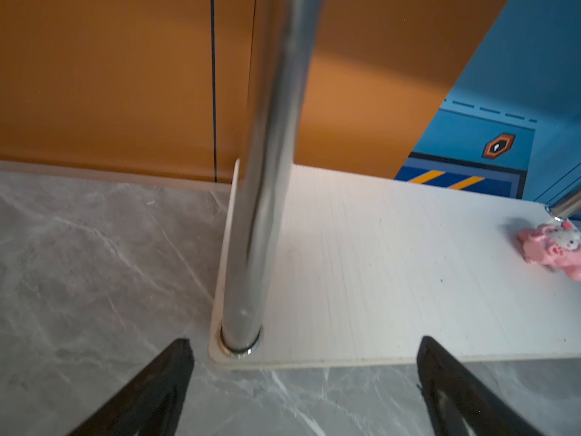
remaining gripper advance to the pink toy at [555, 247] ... 0.160 meters
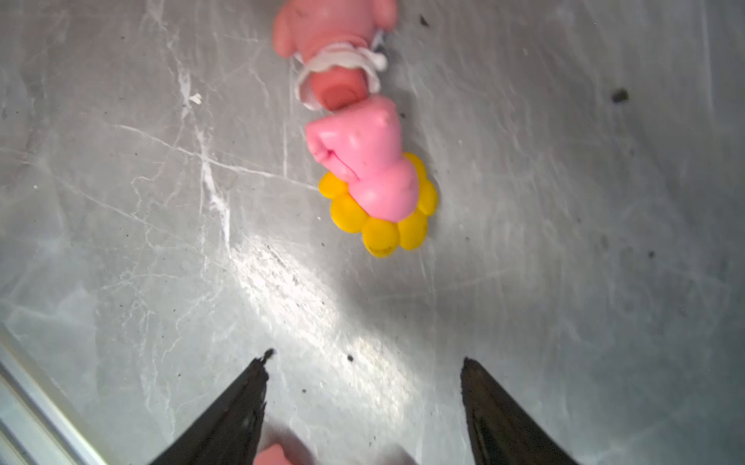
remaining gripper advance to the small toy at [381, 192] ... 0.045 meters
